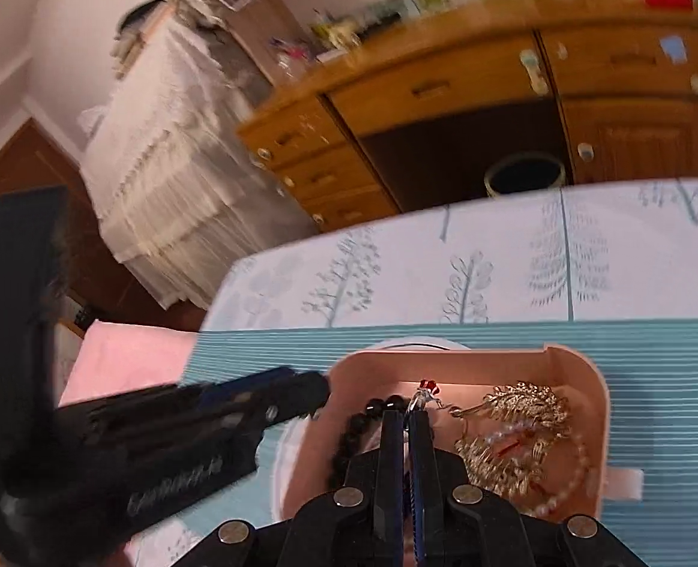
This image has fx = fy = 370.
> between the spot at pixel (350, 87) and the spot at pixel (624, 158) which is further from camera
I'd go with the spot at pixel (350, 87).
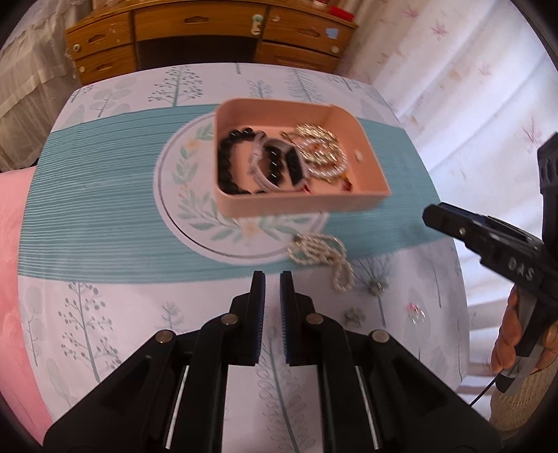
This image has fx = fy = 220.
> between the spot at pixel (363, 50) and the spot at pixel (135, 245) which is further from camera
I'd go with the spot at pixel (363, 50).
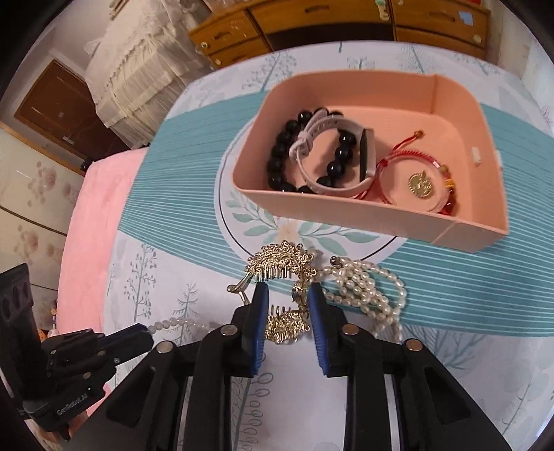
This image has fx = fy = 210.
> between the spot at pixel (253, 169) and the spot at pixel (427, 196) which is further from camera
I'd go with the spot at pixel (253, 169).
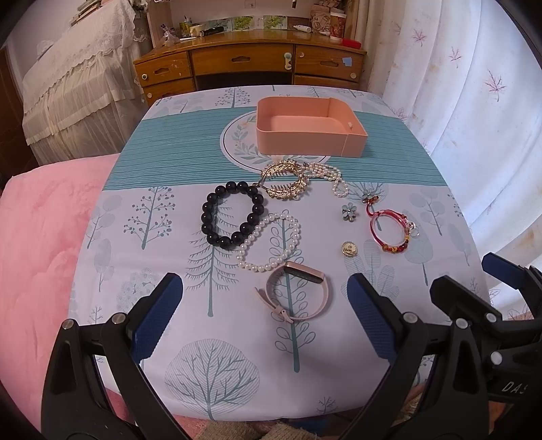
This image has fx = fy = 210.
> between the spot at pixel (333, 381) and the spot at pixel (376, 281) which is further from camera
I'd go with the spot at pixel (376, 281).
